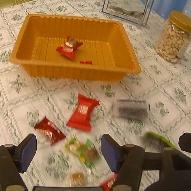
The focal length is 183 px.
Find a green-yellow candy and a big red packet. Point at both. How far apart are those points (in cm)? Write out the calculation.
Green-yellow candy: at (83, 152), depth ≈ 28.5 cm
Big red packet: at (82, 111), depth ≈ 32.9 cm
Offset in the image plane ≈ 6.2 cm
Depth offset = 32.9 − 28.5 = 4.4 cm
Total distance = √(offset in the image plane² + depth offset²) = √(6.2² + 4.4²) = 7.6 cm
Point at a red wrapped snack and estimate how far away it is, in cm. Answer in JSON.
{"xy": [69, 48], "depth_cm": 44.0}
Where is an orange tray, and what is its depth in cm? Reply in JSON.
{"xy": [34, 46], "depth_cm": 47.6}
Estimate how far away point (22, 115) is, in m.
0.34
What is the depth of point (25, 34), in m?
0.41
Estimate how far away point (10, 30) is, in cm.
52.0
